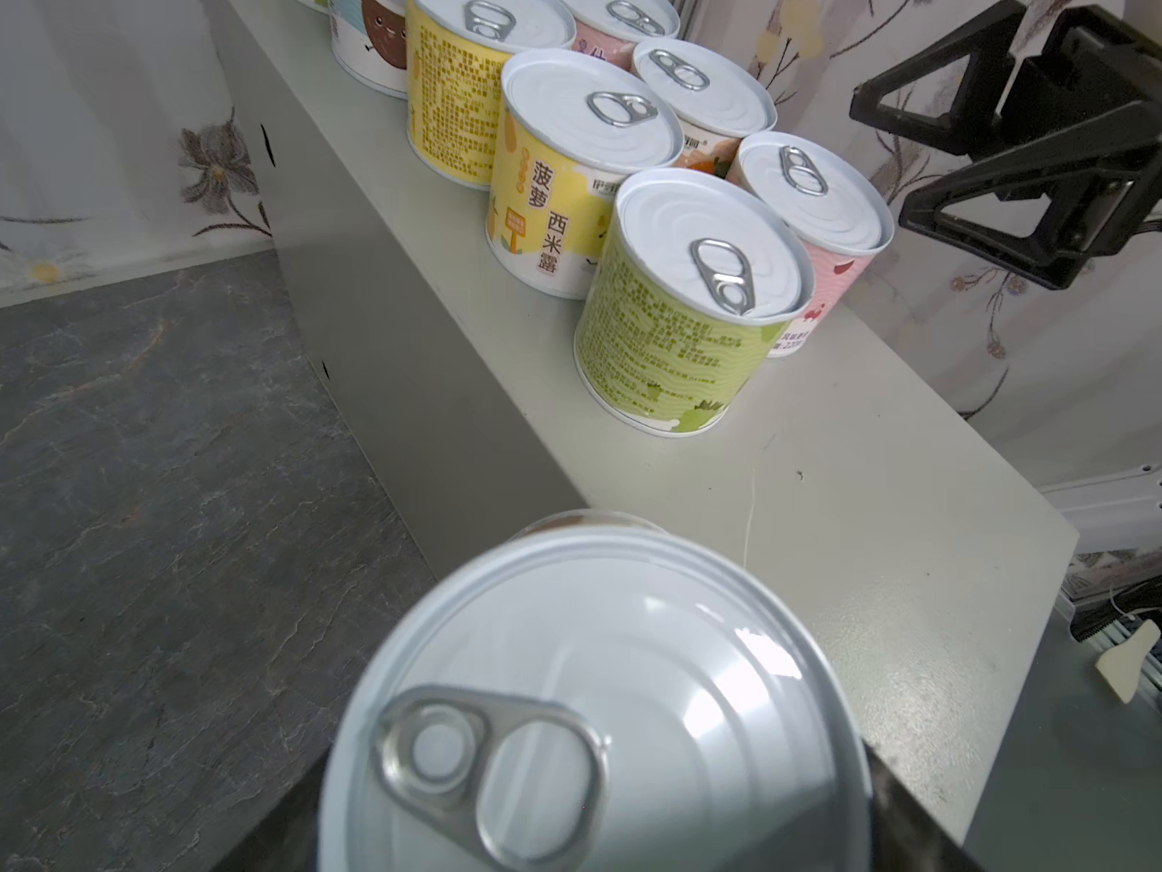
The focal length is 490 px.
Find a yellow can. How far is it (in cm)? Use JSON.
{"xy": [552, 226], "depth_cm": 19.4}
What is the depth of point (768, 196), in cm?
19.5
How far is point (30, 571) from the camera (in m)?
0.390
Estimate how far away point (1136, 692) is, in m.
0.655
